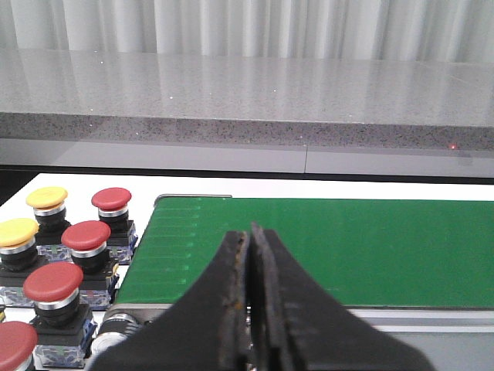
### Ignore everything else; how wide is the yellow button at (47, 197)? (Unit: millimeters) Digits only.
36

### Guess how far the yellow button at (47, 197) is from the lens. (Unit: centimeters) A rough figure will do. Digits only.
37

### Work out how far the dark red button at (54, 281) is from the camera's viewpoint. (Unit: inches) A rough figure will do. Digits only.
10

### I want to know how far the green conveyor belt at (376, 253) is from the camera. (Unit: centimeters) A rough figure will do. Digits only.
31

